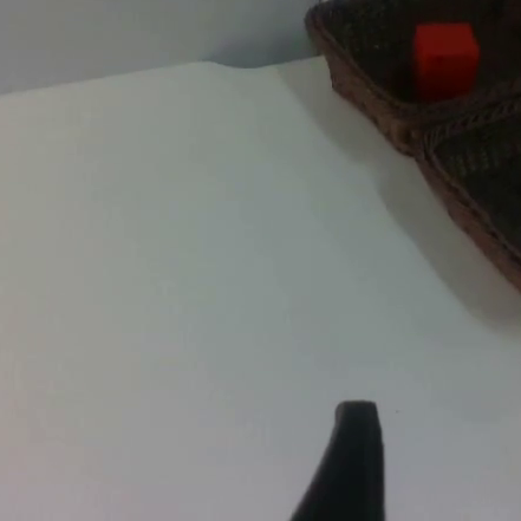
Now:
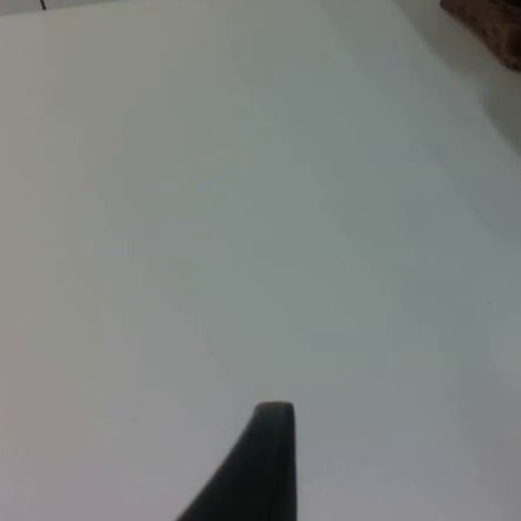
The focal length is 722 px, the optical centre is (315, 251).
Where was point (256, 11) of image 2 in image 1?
[148, 101]
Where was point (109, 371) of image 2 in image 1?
out of view
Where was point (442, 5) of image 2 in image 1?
[334, 89]
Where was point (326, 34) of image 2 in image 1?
[221, 124]
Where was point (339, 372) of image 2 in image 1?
[249, 508]
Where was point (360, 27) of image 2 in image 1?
[255, 115]
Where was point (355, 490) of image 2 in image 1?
out of view
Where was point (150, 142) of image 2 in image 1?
[40, 257]
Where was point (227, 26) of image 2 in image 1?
[118, 120]
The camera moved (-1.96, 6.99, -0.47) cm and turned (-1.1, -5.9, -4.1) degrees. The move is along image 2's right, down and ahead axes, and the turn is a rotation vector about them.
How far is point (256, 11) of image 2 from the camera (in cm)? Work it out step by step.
Same point in image 1: (148, 101)
Lens distortion: small
With the camera's turn undone = (148, 101) rotated by (1.1, 5.9, 4.1) degrees = (236, 80)
Parallax in y = 80 - 11 = 69 px
Pixels from centre = 80 - 251 = -171 px
Depth = (focal length * move down - pixels from centre * move ahead) / parallax = (722 * 6.99 - (-171) * (-0.47)) / 69 = (5046.78 - 80.37) / 69 = 4966.41 / 69 = 72.0 cm
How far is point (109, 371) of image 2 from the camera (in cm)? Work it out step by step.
Same point in image 1: out of view, so can't triangulate
Estimated depth ~ 45.4 cm
